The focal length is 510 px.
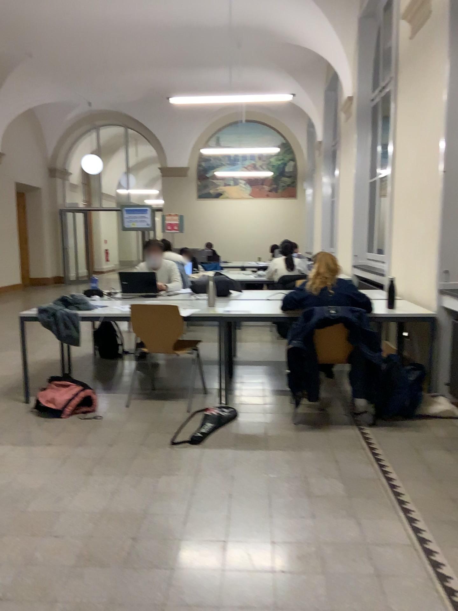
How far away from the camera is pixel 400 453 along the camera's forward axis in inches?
119

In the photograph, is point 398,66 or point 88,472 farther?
point 398,66

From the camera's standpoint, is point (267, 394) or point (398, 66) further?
point (398, 66)

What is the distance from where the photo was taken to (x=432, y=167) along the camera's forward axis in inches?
147

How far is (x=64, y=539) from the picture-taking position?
2.17 metres

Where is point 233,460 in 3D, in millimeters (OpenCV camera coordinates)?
(33, 934, 2922)

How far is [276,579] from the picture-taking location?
6.28 feet

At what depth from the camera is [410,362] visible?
4004mm

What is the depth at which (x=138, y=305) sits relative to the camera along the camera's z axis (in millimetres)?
3869

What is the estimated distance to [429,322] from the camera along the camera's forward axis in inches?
152

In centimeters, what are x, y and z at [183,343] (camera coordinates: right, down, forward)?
(-37, 37, 422)

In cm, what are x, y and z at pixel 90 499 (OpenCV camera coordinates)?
(-68, 99, 250)

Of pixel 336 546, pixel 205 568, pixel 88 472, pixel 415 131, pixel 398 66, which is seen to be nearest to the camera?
pixel 205 568

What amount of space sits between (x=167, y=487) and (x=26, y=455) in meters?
0.97

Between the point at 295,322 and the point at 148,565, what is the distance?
1984mm

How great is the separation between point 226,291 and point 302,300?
1.33m

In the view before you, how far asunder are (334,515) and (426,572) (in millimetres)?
488

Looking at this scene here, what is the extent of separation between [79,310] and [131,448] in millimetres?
1366

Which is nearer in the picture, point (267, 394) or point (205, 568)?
point (205, 568)

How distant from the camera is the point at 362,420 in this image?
3.52 meters

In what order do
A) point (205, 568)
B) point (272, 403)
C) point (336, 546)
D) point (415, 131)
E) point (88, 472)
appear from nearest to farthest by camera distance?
point (205, 568)
point (336, 546)
point (88, 472)
point (272, 403)
point (415, 131)

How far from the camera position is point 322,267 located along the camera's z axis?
3.63 metres

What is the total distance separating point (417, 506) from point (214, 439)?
1.27 metres
